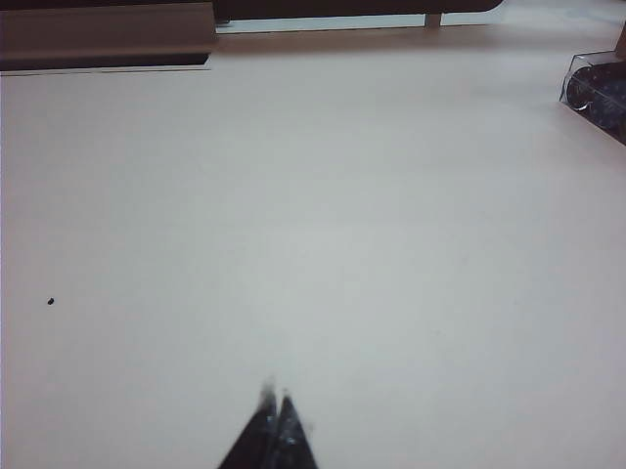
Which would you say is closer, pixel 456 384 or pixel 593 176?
pixel 456 384

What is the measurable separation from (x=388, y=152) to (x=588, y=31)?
467mm

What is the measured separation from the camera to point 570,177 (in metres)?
0.357

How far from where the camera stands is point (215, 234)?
315mm

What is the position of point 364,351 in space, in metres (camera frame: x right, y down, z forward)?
(0.024, 0.062, 0.235)

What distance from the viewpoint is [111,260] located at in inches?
11.70

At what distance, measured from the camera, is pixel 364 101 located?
0.484m

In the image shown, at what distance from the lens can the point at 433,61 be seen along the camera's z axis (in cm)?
57.2

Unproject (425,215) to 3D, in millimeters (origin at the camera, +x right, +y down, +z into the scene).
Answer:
(78, -13, 324)

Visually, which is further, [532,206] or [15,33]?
[15,33]

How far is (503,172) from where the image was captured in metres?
0.365

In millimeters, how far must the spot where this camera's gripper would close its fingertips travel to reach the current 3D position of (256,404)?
128

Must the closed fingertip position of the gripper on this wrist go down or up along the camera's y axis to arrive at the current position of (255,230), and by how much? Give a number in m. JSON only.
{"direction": "up", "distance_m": 0.039}

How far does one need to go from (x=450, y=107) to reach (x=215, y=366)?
1.184ft

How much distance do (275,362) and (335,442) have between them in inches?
2.04

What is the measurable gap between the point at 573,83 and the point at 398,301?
1.108ft

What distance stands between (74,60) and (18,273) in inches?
17.79

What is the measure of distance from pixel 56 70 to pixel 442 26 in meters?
0.555

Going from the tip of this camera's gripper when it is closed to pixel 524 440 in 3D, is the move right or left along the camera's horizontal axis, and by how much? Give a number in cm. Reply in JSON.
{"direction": "right", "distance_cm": 9.9}

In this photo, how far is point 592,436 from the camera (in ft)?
0.644

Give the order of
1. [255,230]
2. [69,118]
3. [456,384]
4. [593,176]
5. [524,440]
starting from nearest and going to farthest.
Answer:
1. [524,440]
2. [456,384]
3. [255,230]
4. [593,176]
5. [69,118]

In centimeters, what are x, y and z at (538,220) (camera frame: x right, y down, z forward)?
(15.5, -0.9, 31.6)

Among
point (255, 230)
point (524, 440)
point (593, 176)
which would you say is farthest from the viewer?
point (593, 176)

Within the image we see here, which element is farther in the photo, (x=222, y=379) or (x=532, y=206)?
(x=532, y=206)

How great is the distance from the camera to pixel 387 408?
21.0cm

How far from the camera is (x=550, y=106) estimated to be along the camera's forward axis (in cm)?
45.9

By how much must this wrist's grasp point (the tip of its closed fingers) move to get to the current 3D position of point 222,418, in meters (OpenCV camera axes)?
(-0.036, 0.049, 0.113)
